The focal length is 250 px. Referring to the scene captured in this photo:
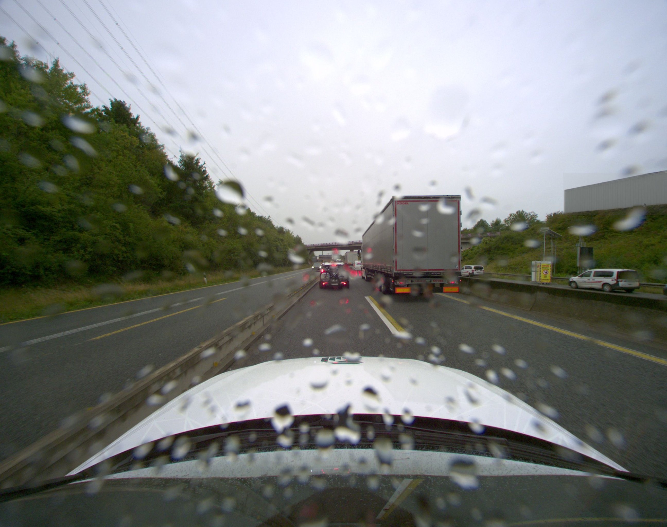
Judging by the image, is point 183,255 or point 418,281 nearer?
point 418,281

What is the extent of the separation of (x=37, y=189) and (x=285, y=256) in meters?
48.1

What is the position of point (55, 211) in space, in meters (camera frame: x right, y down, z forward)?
(-11.88, -2.10, 10.50)

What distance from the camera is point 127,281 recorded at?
48.6 ft

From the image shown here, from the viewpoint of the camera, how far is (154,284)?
626 inches

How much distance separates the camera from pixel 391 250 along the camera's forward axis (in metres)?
9.32

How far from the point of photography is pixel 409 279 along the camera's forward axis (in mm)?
13882

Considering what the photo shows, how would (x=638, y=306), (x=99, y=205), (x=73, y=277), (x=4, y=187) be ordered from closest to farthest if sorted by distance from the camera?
(x=638, y=306) < (x=4, y=187) < (x=73, y=277) < (x=99, y=205)

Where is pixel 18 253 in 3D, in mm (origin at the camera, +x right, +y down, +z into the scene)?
(-12132, -308, 9482)

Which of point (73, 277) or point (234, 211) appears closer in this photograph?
point (73, 277)

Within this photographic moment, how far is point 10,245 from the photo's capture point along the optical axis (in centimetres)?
924

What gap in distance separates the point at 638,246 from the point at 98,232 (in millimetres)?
47440

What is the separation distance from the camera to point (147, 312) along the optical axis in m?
7.99

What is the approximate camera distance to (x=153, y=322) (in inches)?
255

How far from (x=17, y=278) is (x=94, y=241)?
2.88 meters

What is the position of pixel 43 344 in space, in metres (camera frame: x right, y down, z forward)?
(-5.79, 1.59, 4.90)

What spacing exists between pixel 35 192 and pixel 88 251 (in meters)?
3.54

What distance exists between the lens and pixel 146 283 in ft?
51.3

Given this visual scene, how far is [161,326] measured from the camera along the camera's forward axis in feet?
20.1

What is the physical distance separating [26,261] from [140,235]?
5.88 metres

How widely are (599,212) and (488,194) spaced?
46402mm

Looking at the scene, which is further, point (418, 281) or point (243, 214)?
point (243, 214)

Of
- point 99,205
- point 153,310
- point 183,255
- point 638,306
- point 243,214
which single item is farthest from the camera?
point 243,214
